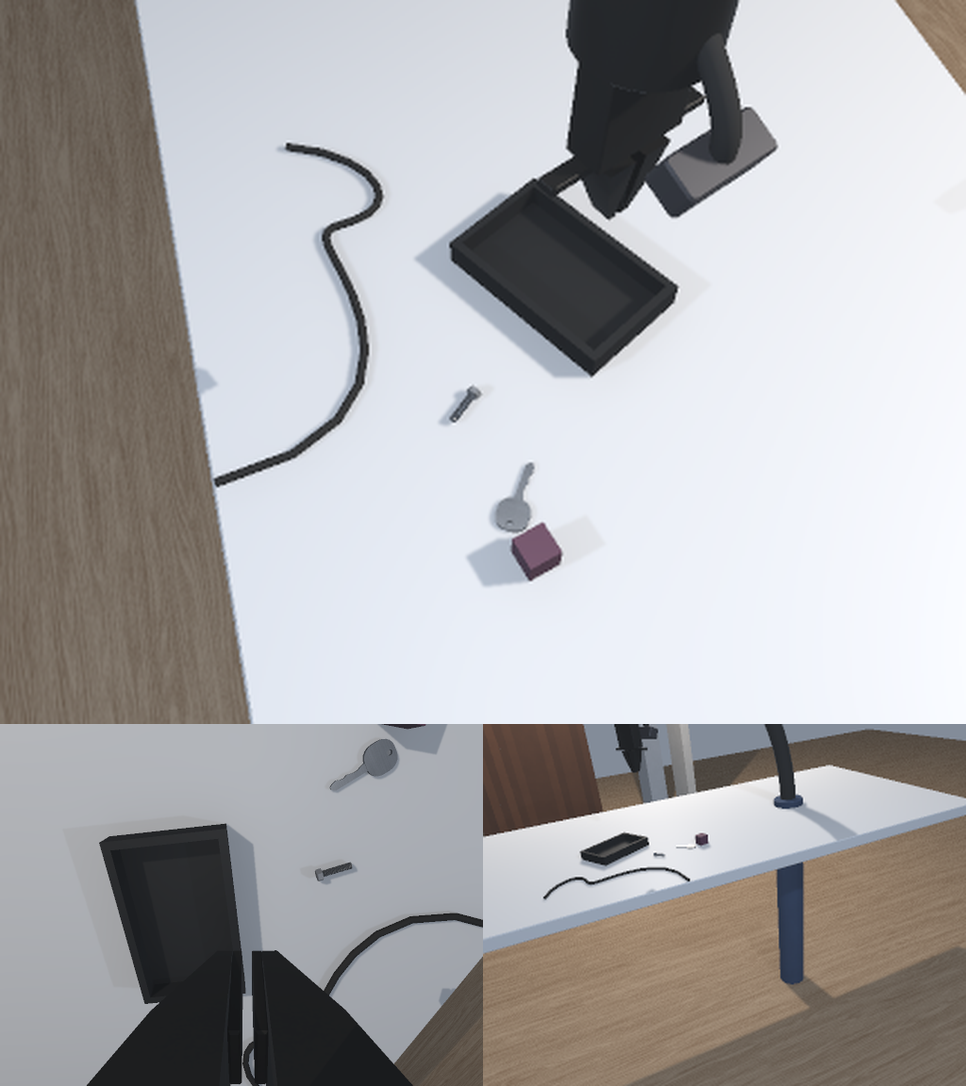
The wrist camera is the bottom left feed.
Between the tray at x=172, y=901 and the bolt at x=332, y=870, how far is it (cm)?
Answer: About 13.6 cm.
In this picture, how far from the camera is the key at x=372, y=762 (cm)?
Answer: About 23.7 cm.
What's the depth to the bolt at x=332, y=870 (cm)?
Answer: About 26.6 cm.
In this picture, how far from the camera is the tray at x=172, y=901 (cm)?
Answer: About 27.6 cm.
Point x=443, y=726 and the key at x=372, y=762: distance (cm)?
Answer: About 5.4 cm.
